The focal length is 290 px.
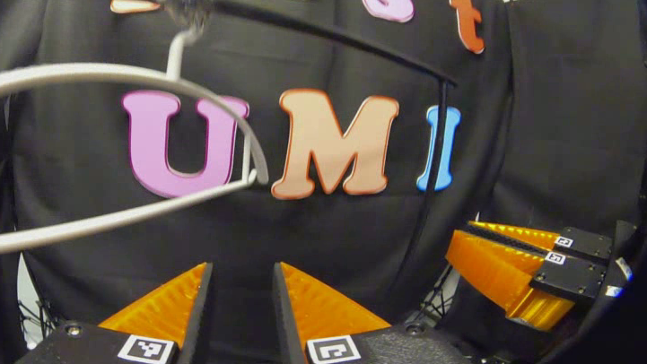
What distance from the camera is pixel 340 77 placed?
0.653m

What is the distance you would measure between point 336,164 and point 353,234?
236mm

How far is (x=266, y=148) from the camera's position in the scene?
622 mm

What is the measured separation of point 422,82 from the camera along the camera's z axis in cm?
74.9

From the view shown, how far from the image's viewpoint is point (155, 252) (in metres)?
0.607

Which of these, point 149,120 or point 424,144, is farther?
point 424,144

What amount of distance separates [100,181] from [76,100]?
23.9 cm

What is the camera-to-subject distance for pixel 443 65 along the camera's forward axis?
800 mm

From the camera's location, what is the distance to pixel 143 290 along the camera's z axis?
61.7 centimetres

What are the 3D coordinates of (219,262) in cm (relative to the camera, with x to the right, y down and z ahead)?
(-24.8, 24.0, 67.0)

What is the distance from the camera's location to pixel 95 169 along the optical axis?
515mm

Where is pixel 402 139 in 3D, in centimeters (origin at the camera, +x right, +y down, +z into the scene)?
(22.0, -12.3, 76.2)

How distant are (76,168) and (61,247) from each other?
0.913 feet

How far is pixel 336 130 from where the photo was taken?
66.9cm

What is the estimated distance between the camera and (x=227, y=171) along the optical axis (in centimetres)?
61.3

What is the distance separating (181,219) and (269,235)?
0.717 ft

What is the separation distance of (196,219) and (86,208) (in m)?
0.287

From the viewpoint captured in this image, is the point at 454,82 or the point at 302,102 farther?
the point at 302,102

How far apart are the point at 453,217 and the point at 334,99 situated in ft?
1.863

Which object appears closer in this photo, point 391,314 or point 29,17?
point 29,17

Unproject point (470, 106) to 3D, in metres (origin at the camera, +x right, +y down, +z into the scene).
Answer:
(0.518, -0.257, 0.860)
